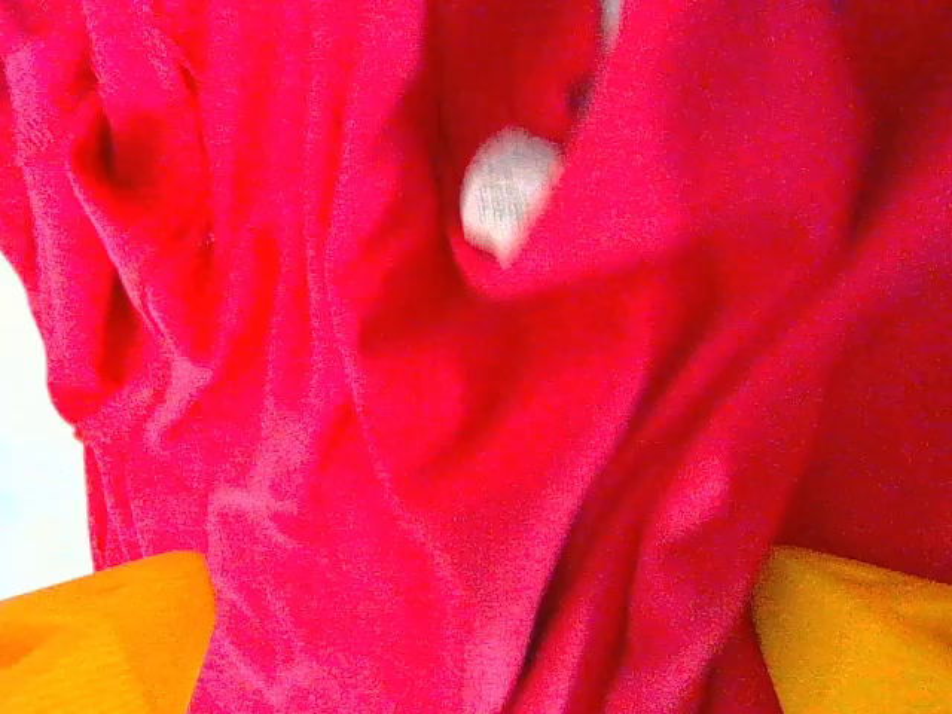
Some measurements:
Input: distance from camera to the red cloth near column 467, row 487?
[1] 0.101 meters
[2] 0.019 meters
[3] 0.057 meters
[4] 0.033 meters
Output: 1
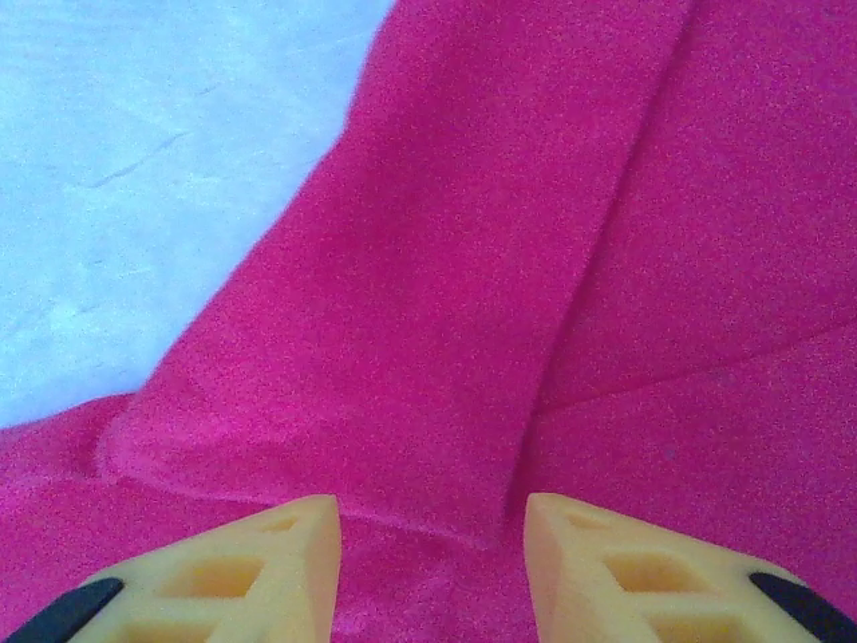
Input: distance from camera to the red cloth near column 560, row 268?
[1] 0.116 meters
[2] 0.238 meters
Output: 1
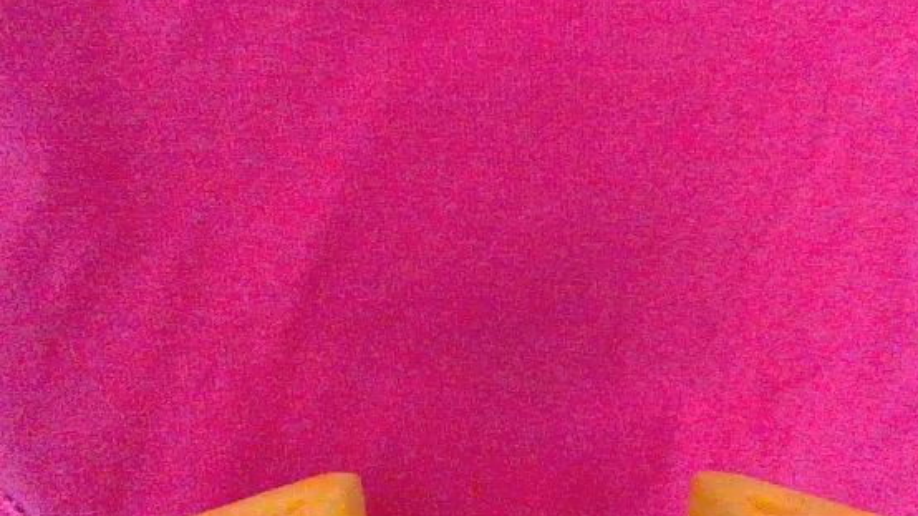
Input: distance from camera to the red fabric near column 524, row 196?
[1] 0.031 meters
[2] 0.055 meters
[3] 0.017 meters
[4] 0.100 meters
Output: 4
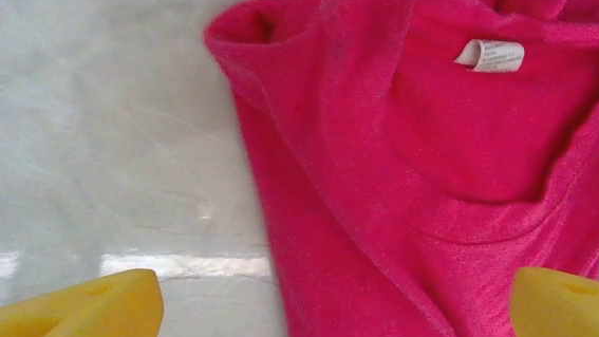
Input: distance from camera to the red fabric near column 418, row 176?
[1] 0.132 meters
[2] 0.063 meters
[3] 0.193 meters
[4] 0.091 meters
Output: 3
